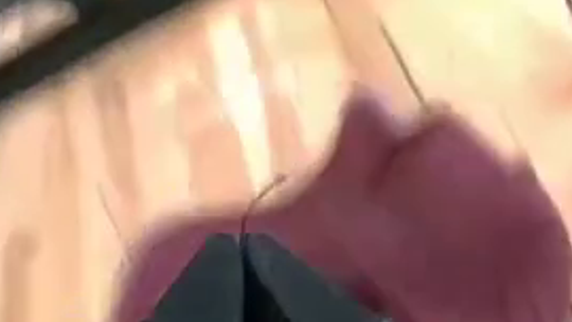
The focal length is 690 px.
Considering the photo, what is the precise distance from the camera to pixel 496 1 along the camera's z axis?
0.489 m

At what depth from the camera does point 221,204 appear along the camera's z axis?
0.473m

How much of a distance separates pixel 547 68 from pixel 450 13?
9.0 centimetres

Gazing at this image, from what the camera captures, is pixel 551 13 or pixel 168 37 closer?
pixel 551 13

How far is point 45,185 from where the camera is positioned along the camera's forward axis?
22.35 inches

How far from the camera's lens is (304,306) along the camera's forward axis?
0.080 metres

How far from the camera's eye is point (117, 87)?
615 millimetres

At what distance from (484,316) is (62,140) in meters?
0.407

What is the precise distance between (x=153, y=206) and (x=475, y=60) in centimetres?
24.0

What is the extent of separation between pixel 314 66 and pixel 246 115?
62 millimetres

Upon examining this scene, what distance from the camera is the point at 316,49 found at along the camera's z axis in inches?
21.07

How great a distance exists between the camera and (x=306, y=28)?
21.86 inches

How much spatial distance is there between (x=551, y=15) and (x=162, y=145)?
0.938 feet

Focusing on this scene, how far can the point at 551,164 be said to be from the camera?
39.4 centimetres

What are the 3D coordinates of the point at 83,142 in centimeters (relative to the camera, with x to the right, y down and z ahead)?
(-17.6, -1.6, 58.4)

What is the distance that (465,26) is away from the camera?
0.485 meters

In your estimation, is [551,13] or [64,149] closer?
[551,13]

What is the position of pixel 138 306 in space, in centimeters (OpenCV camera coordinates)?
(-9.3, 9.1, 42.7)

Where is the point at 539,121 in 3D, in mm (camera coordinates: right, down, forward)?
(141, -22, 414)

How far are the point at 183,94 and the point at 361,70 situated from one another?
154mm
